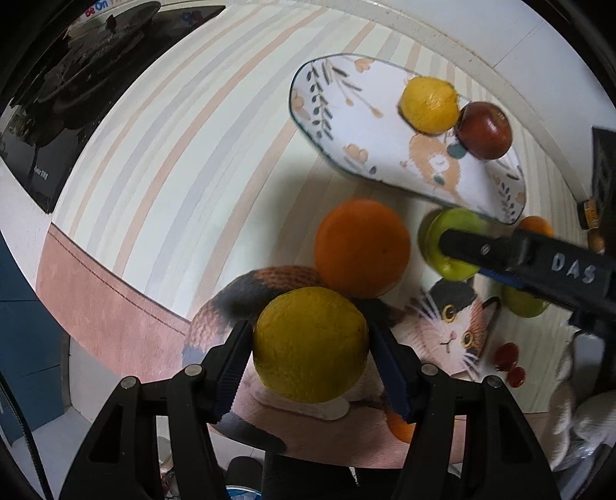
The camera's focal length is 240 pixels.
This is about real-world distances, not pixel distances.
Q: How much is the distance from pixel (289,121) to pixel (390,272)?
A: about 15.2 centimetres
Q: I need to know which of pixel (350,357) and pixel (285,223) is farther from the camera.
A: pixel (285,223)
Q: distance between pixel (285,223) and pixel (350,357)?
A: about 10.9 centimetres
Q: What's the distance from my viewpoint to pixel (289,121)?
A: about 18.1 centimetres
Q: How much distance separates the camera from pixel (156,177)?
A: about 16.1 centimetres
